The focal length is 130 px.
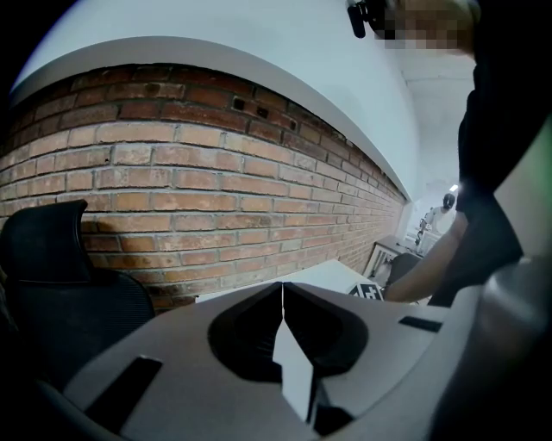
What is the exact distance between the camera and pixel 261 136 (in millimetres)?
361

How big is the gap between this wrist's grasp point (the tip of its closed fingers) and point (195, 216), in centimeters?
33.3

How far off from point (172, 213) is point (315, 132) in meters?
0.570

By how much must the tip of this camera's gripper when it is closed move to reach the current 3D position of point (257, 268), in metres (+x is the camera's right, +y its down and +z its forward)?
(-0.088, 0.142, 0.392)

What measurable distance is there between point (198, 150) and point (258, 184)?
0.200 meters

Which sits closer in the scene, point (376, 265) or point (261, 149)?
point (261, 149)

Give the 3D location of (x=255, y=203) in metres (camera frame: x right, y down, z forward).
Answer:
(-0.071, -0.053, 0.420)

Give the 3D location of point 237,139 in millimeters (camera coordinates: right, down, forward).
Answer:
(-114, -229, 329)

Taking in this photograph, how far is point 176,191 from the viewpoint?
288mm

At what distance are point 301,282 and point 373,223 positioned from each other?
1.015 m

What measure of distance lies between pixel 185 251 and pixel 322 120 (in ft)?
2.295

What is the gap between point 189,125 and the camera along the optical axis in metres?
0.252

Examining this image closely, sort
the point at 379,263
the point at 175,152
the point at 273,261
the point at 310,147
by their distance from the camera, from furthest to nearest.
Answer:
the point at 379,263
the point at 273,261
the point at 310,147
the point at 175,152

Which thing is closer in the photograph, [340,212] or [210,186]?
[210,186]

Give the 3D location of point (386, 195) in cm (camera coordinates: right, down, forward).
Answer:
(116.2, -26.4, 113.5)

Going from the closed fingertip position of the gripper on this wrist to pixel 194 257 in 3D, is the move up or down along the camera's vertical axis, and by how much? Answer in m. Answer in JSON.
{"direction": "down", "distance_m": 0.063}

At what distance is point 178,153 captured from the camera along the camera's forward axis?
263mm

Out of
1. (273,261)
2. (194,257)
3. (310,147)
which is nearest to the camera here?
(194,257)

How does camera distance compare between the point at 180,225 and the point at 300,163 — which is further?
the point at 300,163

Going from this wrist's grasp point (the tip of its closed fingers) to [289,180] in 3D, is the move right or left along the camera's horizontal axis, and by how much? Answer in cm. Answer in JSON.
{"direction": "right", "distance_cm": 3.5}

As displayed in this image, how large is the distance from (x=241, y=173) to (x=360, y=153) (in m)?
0.716

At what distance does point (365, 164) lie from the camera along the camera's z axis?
28.34 inches

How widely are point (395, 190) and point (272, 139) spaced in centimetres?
182.0

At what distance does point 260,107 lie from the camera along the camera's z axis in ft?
1.063

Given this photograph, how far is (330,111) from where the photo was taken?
0.333 m

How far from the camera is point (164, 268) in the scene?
0.313m

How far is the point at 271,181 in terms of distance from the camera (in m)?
0.425
